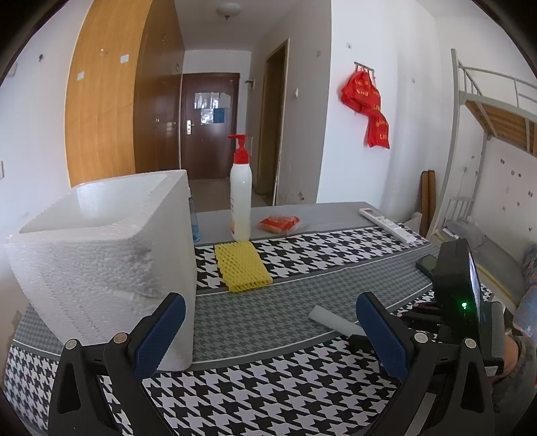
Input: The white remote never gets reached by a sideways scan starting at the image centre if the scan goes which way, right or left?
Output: left
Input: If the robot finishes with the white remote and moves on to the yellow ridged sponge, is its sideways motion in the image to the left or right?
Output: left
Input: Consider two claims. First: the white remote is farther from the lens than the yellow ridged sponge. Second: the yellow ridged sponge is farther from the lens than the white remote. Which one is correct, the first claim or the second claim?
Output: the first claim
